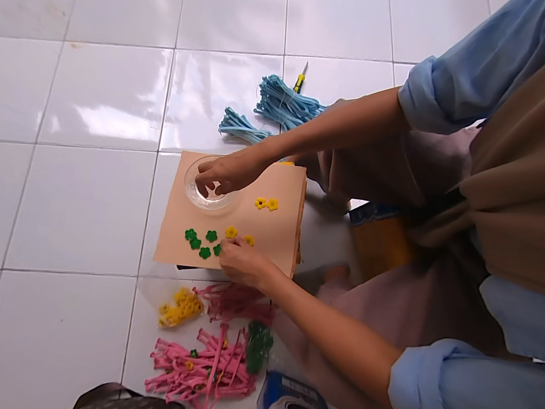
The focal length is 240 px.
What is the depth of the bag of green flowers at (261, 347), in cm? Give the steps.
Endpoints: (259, 321), (253, 374)
Real size ≈ 14.4 cm
Apparent size = √((259 − 253)² + (374 − 321)²) = 53 px
Depth = focal length × real size / apparent size = 240 × 14.4 / 53 = 65.2 cm
